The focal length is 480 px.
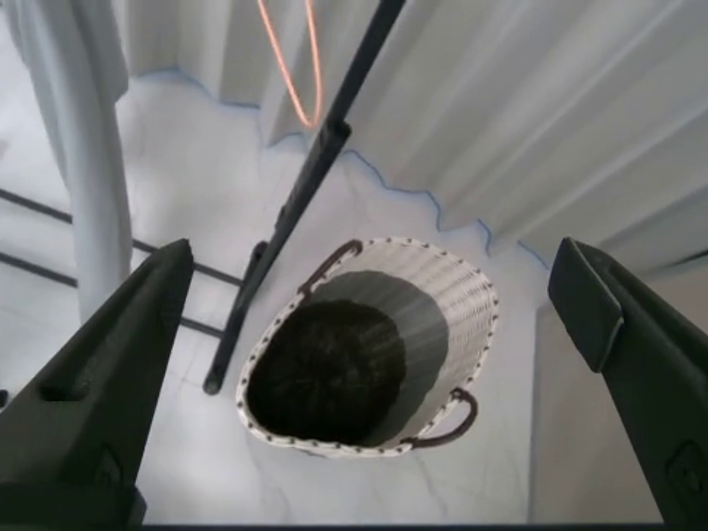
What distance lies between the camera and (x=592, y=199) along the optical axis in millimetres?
1336

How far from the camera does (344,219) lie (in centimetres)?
142.9

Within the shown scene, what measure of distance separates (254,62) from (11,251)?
2.529ft

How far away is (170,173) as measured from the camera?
1270 millimetres

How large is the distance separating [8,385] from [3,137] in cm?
61.7

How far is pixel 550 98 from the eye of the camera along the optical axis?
110.2 cm

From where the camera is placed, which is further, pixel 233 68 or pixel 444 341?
pixel 233 68

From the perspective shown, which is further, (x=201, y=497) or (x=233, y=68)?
(x=233, y=68)

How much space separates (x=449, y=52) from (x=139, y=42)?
32.10 inches

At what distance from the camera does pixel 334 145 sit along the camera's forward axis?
0.58 m

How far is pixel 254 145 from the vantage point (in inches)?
55.56

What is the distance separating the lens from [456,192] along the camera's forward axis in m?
1.47

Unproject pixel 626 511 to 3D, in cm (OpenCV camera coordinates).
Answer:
(61.4, 55.5, 108.6)

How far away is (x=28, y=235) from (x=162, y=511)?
69.3cm

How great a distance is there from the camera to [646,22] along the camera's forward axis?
934 mm

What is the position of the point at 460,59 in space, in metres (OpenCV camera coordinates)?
(0.247, -0.476, 1.106)

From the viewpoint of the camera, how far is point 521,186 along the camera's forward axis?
1368 millimetres

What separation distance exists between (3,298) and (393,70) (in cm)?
103.7

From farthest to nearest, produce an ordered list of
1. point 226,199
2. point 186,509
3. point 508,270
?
point 508,270
point 226,199
point 186,509

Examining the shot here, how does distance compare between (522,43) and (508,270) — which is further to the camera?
(508,270)

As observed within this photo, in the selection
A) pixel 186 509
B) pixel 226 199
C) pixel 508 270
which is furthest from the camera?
pixel 508 270

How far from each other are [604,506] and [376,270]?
79.0 centimetres

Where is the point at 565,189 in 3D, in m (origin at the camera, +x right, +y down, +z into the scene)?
(0.576, -0.208, 1.313)
